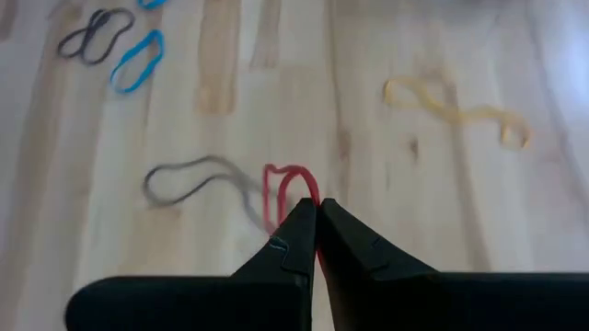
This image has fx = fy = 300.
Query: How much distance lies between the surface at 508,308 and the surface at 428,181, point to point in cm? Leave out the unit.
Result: 25.7
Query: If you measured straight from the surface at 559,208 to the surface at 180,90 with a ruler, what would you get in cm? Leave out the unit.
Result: 37.1
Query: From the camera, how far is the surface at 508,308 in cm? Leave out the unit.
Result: 3.6
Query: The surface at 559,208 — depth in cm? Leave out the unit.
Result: 26.4
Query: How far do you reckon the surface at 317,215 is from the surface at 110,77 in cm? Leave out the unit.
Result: 30.8
